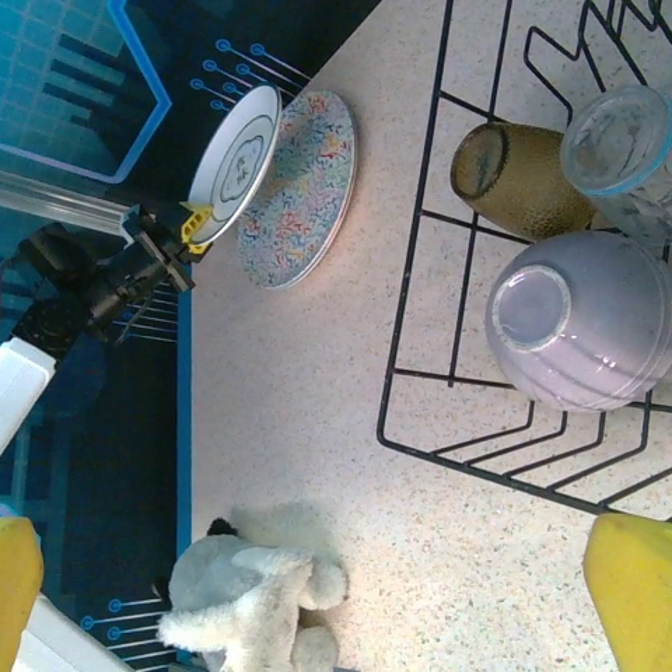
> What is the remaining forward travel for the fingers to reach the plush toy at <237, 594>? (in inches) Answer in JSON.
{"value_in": 10.5}
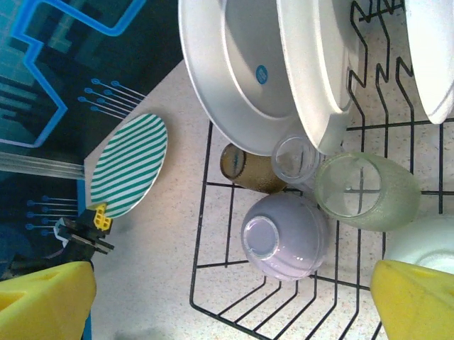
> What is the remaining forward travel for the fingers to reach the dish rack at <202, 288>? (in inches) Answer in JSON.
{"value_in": 11.3}
